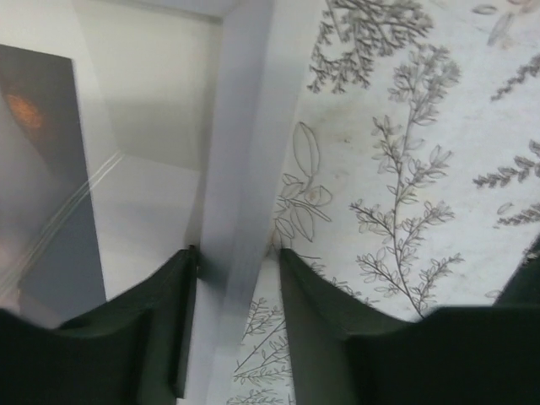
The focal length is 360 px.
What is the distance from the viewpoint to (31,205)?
147mm

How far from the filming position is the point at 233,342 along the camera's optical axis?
0.186 meters

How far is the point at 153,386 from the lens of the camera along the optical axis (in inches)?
2.91

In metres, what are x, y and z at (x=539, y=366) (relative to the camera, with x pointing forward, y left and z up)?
(0.032, -0.023, -0.014)

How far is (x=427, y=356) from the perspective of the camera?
0.036 metres

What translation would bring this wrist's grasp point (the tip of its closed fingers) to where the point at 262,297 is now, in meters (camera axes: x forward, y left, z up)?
(0.019, -0.010, -0.024)

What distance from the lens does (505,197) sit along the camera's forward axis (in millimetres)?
126

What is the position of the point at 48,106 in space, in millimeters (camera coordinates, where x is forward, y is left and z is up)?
(119, 76, 33)

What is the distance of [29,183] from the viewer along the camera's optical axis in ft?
0.458

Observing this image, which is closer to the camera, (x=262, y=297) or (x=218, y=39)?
(x=218, y=39)

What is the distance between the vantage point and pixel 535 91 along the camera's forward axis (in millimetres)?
106

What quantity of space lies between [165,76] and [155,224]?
0.202 ft

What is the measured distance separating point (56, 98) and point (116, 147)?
25mm

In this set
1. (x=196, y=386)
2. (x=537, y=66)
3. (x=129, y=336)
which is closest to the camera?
(x=129, y=336)

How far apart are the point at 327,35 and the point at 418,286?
0.107 meters

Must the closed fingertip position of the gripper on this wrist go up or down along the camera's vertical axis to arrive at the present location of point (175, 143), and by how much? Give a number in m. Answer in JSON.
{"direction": "up", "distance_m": 0.041}

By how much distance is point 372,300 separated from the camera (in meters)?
0.162

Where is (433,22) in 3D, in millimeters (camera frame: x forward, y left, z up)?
(99, -43, 48)

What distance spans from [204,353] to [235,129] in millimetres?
128

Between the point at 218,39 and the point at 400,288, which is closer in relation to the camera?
the point at 218,39

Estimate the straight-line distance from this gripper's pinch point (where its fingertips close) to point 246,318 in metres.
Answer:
0.046

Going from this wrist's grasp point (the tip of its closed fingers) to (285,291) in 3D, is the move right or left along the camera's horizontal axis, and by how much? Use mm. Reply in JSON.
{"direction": "right", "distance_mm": 18}

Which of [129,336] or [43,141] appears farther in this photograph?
[43,141]

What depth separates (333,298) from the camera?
0.091 meters

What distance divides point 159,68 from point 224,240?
0.069 metres

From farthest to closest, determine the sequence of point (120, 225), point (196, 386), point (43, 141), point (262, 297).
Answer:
point (196, 386)
point (262, 297)
point (120, 225)
point (43, 141)

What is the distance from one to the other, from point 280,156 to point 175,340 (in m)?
0.067
